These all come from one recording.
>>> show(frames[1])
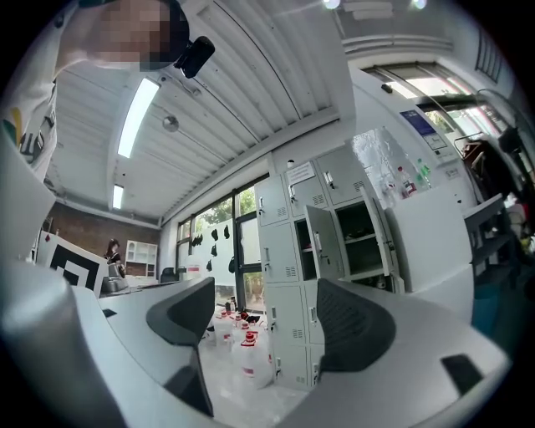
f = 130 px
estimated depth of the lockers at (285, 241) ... 0.90 m
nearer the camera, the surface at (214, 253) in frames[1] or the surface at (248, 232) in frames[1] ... The surface at (248, 232) in frames[1]
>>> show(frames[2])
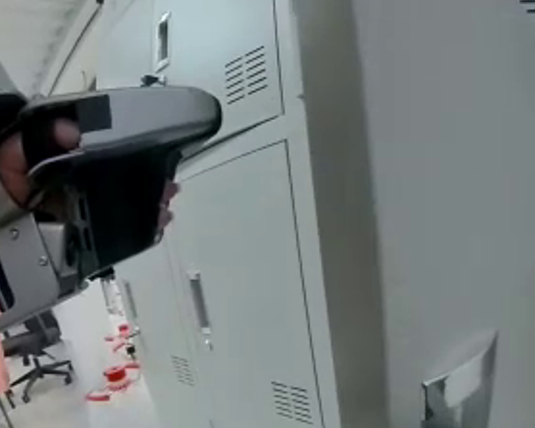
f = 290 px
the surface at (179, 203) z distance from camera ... 0.50 m
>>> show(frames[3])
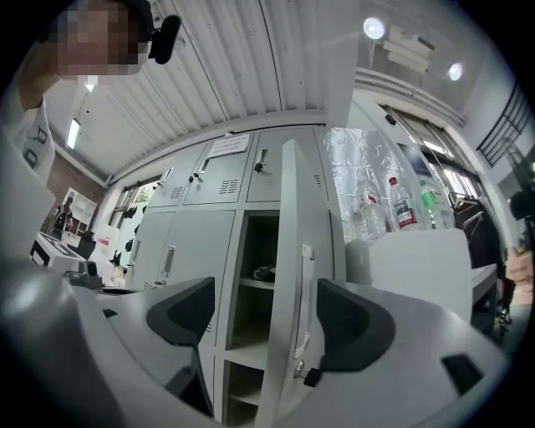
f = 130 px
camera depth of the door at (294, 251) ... 0.09 m
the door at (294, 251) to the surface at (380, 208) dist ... 0.40 m
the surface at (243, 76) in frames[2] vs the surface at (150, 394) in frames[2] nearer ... The surface at (243, 76) in frames[2]
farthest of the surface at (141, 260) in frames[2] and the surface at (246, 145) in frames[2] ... The surface at (141, 260) in frames[2]
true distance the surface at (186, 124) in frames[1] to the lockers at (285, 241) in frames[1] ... 1.94 m
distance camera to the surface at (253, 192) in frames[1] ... 2.27 m
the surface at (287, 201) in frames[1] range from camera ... 0.97 m
